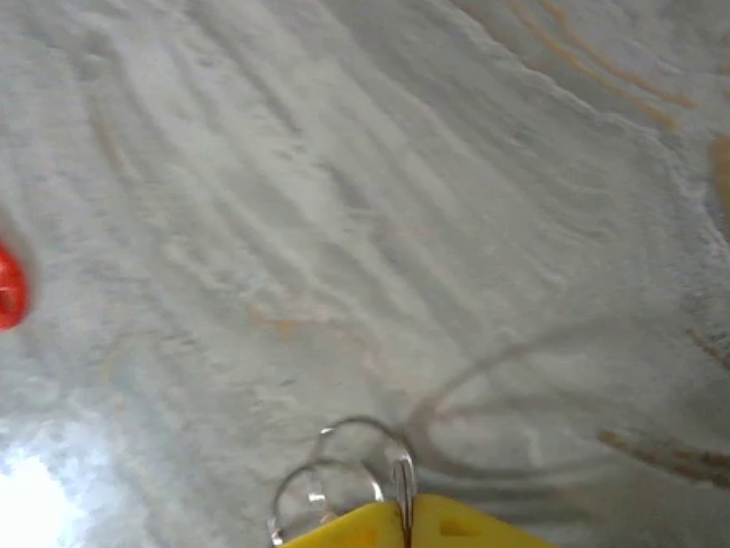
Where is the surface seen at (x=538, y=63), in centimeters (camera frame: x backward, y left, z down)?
(-10.4, -2.8, -3.4)

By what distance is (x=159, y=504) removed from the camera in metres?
0.156

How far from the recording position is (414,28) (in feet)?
0.374

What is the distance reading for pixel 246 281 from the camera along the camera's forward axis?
0.137 metres

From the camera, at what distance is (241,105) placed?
13.4cm

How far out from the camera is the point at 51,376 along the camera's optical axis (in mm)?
171

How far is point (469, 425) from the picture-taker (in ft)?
0.378

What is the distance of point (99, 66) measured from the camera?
0.152 meters

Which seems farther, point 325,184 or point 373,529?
point 325,184

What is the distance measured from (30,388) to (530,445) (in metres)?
0.136

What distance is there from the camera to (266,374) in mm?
137

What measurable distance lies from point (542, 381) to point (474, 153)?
1.61 inches

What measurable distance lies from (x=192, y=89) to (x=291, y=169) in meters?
0.031

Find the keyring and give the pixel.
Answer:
(350, 468)

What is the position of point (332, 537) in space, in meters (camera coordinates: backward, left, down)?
(-0.079, 0.004, 0.033)

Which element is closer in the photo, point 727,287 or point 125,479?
point 727,287

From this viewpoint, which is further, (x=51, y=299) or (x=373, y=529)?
(x=51, y=299)

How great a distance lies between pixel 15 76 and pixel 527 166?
134 mm
